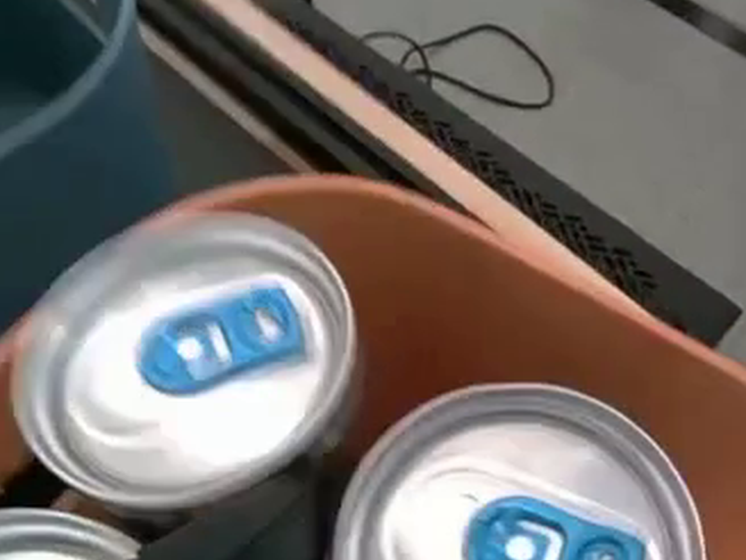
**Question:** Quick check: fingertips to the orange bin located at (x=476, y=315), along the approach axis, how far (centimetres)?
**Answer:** Around 6.2 cm.

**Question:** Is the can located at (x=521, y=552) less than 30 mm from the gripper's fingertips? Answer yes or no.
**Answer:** Yes.

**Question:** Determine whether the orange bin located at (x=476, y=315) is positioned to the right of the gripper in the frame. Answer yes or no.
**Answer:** No.

